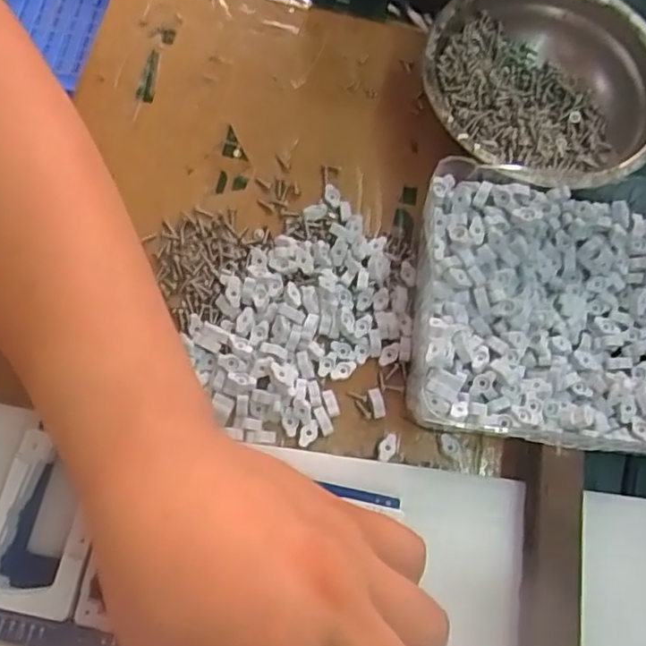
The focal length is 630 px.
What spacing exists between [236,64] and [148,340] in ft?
0.656

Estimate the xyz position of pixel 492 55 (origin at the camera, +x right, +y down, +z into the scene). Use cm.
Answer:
(9.2, -14.5, 35.1)

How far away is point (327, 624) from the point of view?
0.189 meters

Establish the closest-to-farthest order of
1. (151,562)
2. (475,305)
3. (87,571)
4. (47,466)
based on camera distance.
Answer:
(151,562)
(87,571)
(47,466)
(475,305)

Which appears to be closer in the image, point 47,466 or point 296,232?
point 47,466

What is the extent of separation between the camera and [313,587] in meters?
0.194

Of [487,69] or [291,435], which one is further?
[487,69]

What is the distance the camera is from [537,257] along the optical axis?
31.0 cm

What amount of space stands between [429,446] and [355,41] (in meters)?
0.234

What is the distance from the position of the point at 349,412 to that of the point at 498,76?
198mm

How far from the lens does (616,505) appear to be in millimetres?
291

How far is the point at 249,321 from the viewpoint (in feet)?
0.984

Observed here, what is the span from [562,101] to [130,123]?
241mm

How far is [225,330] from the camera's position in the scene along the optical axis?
29.9 centimetres

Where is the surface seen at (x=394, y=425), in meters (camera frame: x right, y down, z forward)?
(0.034, 0.049, 0.304)

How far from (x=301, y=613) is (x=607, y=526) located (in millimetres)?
170

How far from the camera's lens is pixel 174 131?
33.6 centimetres

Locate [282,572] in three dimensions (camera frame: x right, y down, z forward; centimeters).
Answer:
(-1.3, 7.7, 19.4)

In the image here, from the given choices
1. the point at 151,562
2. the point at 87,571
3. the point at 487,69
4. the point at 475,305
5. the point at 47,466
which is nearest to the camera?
the point at 151,562

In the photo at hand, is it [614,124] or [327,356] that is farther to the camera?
[614,124]

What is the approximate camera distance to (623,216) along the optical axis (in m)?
0.313

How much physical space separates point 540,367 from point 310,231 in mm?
129

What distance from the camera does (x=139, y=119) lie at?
34.0 cm
